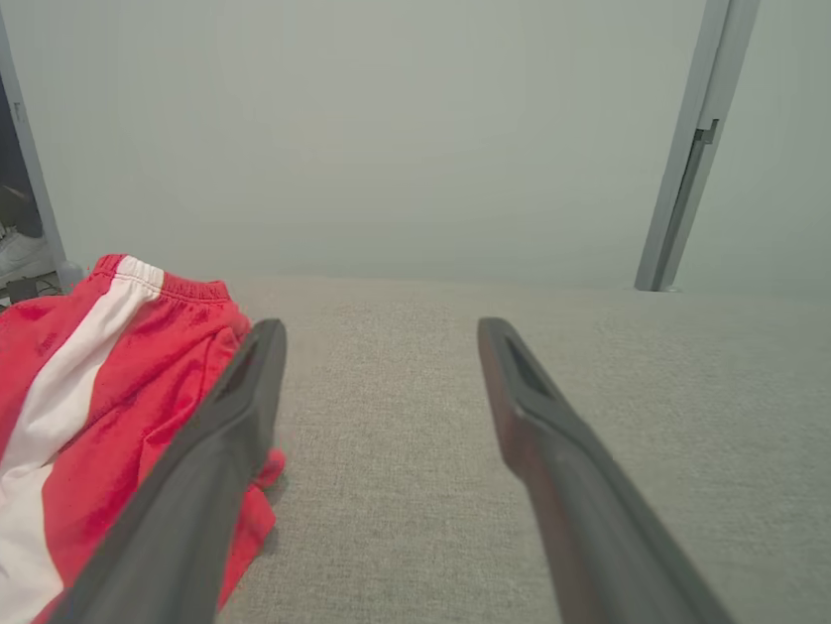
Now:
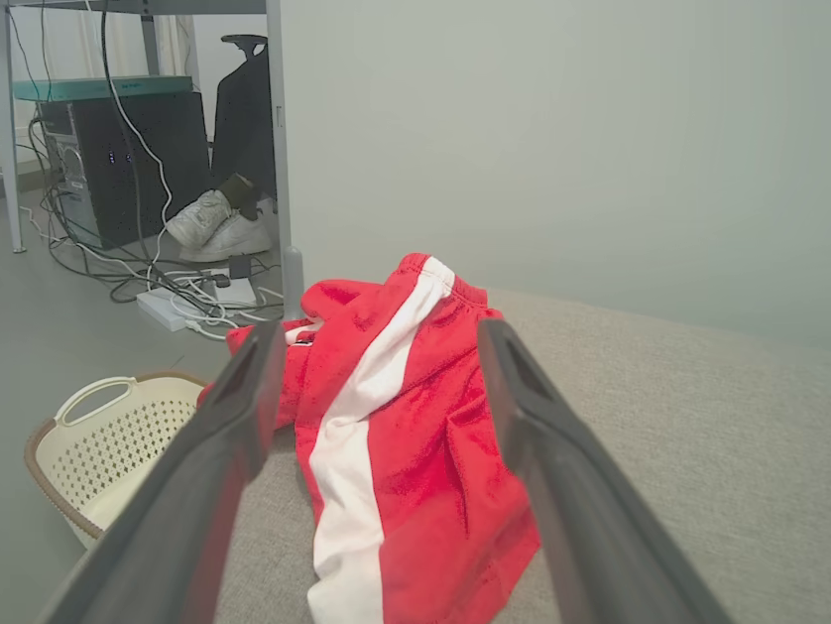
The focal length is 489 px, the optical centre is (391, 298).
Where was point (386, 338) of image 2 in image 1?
[60, 362]
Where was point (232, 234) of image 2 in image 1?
[11, 257]
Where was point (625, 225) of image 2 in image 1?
[407, 196]
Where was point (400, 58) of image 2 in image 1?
[146, 39]
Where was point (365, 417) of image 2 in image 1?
[49, 459]
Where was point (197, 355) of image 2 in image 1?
out of view
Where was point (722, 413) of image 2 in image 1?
[461, 367]
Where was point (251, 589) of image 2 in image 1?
out of view
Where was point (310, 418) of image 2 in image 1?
out of view
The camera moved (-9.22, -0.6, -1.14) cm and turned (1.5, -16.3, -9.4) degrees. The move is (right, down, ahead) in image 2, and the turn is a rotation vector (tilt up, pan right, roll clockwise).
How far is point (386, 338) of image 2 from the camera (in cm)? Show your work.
Match in image 1: (60, 362)
Lens distortion: small
Without the rotation = (60, 362) rotated by (-1.5, 16.3, 9.4) degrees = (227, 328)
Shift in x = 227 - 386 = -159 px
Pixels from centre = 227 - 391 = -164 px
Depth = (focal length * move right - pixels from centre * move ahead) / shift = (489 * (-9.22) - (-164) * (-1.14)) / (-159) = (-4508.58 - 186.96) / (-159) = -4695.54 / (-159) = 29.5 cm
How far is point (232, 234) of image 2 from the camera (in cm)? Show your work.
Match in image 1: (11, 257)
Lens distortion: too large to triangulate
Depth ≈ 153.6 cm
